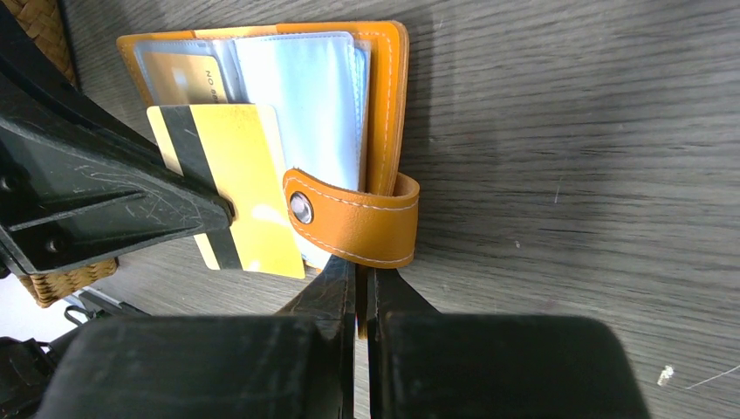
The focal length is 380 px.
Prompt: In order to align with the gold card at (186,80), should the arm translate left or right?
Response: Left.

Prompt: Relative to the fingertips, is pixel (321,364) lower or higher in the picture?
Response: Lower.

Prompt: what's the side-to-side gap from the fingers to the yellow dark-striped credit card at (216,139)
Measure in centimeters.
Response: Left 6cm.

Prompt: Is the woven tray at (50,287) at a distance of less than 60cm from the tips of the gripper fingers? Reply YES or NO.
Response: YES.

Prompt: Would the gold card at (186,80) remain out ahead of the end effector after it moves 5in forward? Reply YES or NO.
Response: NO.

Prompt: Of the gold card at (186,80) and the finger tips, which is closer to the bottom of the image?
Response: The finger tips.

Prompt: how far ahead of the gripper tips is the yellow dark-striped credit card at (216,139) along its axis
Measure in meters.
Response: 0.03m.

